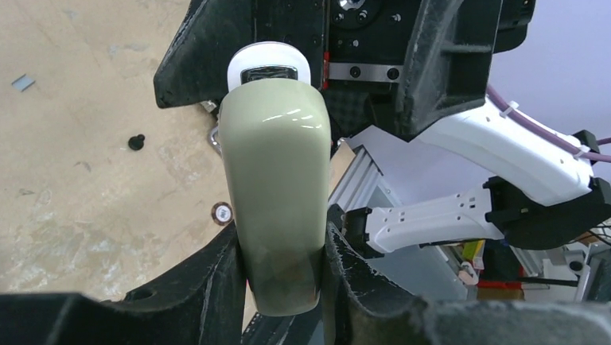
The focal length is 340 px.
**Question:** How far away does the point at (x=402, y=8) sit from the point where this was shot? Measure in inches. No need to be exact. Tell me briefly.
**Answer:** The point at (x=402, y=8) has a depth from the camera of 7 inches.

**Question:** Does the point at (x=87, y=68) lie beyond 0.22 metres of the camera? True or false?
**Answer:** True

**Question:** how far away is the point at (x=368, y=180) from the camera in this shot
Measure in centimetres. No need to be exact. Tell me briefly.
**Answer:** The point at (x=368, y=180) is at a depth of 85 centimetres.

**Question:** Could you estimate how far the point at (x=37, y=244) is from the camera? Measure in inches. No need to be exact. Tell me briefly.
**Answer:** The camera sees the point at (x=37, y=244) at a depth of 16 inches.

